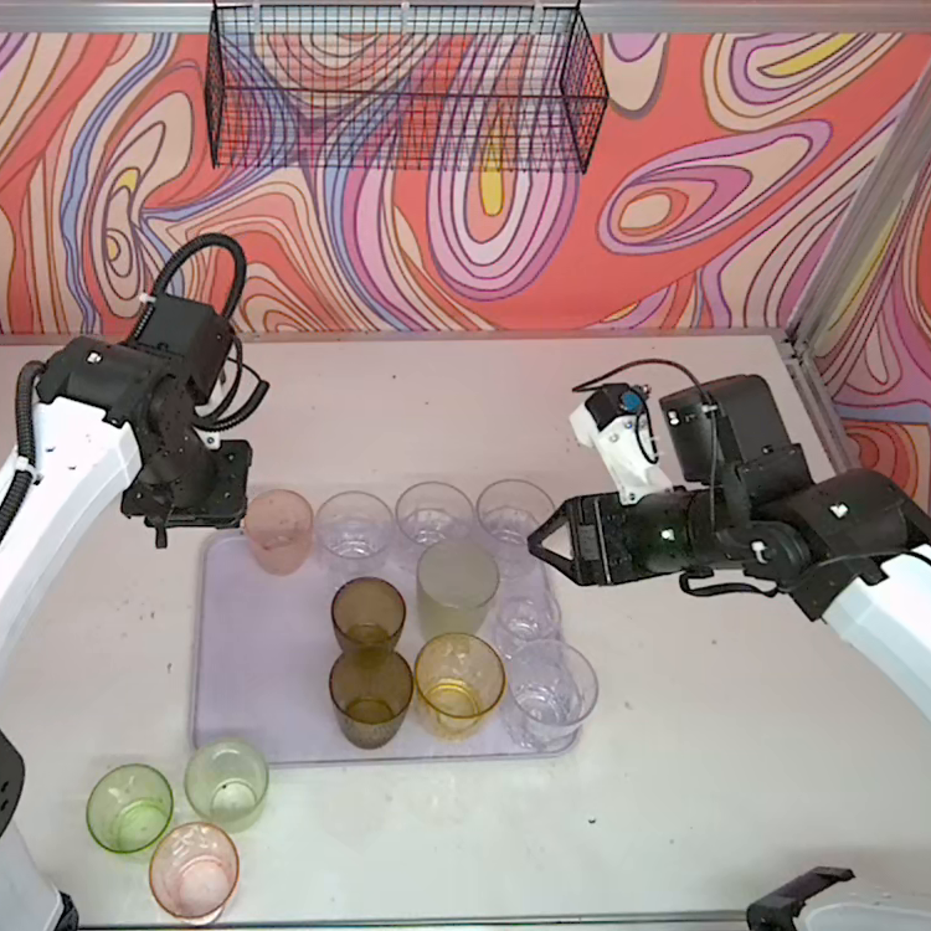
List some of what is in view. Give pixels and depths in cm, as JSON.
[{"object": "yellow glass", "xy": [459, 679], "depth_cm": 90.6}, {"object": "clear glass", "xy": [354, 528], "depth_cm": 99.3}, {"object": "small clear glass", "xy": [528, 616], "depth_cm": 93.1}, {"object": "clear glass", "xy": [553, 689], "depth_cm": 91.5}, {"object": "peach pink glass", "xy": [278, 524], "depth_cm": 100.6}, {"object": "green glass", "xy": [130, 806], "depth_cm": 83.8}]
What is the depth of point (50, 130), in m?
1.033
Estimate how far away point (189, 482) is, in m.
0.687
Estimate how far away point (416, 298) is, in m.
1.232
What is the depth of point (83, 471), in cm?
52.6
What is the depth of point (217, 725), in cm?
89.3
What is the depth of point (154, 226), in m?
1.142
